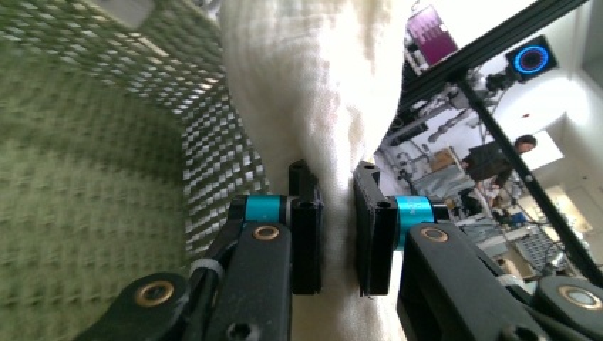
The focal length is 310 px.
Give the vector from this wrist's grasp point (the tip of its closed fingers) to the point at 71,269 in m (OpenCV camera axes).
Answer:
(-0.155, 0.055, 0.081)

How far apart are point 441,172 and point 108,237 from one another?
13.685ft

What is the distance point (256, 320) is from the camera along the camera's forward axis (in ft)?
0.153

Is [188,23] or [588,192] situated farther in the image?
[588,192]

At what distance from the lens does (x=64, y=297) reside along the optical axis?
185 millimetres

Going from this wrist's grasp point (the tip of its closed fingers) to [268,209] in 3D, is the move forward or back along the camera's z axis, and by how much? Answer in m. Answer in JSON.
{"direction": "back", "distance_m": 0.032}

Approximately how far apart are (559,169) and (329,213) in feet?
18.963

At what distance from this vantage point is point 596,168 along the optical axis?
4148 millimetres

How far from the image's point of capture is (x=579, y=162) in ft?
14.195

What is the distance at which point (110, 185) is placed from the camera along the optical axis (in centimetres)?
24.0

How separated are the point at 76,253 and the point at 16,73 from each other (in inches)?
5.54

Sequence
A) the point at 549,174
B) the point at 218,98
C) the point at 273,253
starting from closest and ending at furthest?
1. the point at 273,253
2. the point at 218,98
3. the point at 549,174

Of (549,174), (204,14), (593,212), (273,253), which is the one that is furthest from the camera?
(549,174)

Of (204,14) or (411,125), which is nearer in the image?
(204,14)

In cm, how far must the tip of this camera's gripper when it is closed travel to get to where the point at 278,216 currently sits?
3.7

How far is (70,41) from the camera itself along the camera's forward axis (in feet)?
0.785

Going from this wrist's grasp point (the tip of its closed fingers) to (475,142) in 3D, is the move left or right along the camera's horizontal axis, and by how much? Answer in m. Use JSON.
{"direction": "right", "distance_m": 2.178}

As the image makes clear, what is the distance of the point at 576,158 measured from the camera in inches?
171.38

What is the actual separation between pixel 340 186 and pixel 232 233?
0.111 ft

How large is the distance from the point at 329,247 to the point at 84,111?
0.257 m

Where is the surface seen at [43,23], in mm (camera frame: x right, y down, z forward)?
(-189, -108, 224)

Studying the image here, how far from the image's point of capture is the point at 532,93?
4277mm

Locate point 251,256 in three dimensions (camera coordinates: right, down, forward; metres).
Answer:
(-0.010, 0.017, 0.061)

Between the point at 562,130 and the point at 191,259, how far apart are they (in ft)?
18.992

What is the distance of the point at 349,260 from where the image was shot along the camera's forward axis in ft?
0.292

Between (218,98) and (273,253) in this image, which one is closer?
(273,253)

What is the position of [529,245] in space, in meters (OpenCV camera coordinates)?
(2.792, 0.912, 3.747)
